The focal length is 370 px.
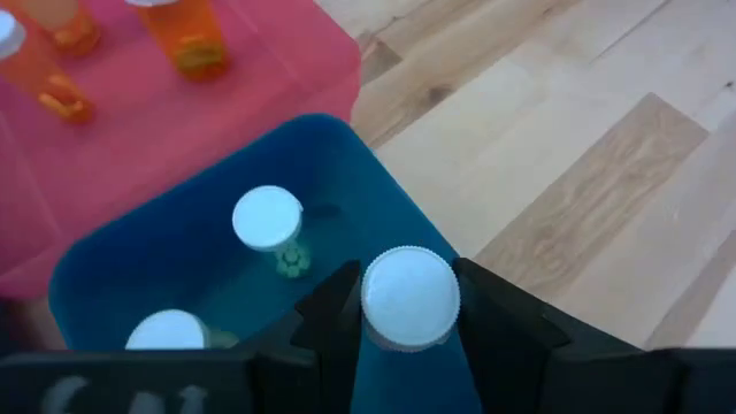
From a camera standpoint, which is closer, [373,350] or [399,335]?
[399,335]

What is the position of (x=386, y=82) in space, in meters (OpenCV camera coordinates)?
(0.011, -0.089, 0.256)

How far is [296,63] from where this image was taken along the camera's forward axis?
260 millimetres

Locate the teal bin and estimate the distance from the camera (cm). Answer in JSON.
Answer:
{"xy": [161, 259], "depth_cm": 17.4}

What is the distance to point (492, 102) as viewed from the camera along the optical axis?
25.2 cm

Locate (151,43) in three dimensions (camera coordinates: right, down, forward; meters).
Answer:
(-0.157, -0.120, 0.264)

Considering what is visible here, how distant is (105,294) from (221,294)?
5.4cm

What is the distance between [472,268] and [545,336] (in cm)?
3.6

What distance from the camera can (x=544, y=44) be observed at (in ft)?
0.900

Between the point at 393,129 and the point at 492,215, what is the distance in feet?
0.271

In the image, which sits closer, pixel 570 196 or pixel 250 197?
pixel 250 197

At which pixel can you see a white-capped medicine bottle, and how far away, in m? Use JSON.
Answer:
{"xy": [411, 296], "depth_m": 0.091}

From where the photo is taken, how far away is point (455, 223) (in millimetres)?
217

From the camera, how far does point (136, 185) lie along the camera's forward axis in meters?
0.220

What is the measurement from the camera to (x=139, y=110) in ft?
0.791

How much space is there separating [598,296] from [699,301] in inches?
2.23

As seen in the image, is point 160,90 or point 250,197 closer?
point 250,197

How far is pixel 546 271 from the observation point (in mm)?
208

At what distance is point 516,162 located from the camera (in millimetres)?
235
